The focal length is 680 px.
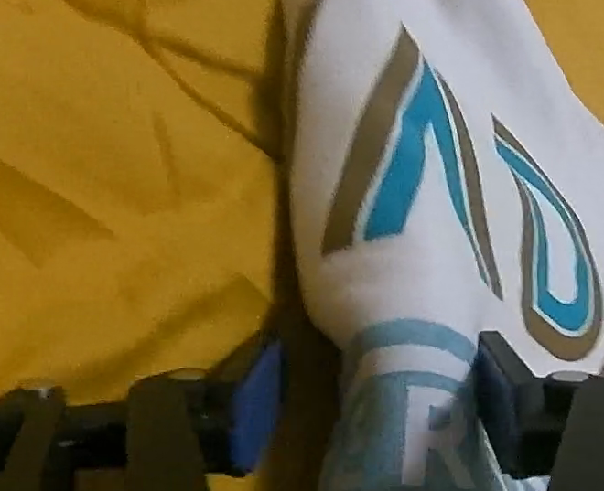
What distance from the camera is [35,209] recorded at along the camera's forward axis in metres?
0.123

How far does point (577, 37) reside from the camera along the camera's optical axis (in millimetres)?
376

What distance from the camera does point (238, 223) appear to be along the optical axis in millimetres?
158

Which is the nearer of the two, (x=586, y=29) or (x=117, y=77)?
(x=117, y=77)

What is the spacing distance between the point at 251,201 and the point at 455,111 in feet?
0.222

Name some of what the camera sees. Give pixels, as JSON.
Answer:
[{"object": "small white garment", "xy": [455, 96]}]

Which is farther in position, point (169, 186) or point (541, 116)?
point (541, 116)

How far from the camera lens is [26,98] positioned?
5.04 inches

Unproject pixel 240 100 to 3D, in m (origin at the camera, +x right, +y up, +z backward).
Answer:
(-0.016, 0.037, -0.171)

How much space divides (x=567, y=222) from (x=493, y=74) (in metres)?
0.057

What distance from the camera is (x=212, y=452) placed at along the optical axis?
0.101m

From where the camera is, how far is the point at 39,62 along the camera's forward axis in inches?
5.22

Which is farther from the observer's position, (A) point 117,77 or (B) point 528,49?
(B) point 528,49

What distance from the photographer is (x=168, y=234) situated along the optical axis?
0.143 metres

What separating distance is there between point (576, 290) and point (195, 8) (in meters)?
0.146

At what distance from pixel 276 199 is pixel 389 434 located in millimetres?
68

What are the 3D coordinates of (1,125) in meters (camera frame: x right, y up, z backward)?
(-0.059, 0.022, -0.122)

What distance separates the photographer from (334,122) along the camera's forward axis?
16.9 cm
